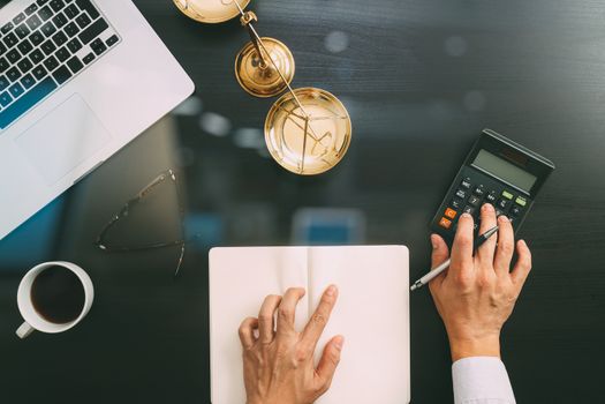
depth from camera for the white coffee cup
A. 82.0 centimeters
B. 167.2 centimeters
A. 82.0 centimeters
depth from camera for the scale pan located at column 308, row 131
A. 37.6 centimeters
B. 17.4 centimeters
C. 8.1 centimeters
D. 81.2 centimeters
D. 81.2 centimeters
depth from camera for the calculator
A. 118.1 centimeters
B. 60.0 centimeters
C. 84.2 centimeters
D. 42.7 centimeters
C. 84.2 centimeters
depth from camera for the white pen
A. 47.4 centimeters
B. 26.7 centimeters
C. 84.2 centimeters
C. 84.2 centimeters
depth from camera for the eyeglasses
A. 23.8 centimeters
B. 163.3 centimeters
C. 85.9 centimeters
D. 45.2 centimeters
C. 85.9 centimeters
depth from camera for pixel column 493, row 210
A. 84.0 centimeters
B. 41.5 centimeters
A. 84.0 centimeters
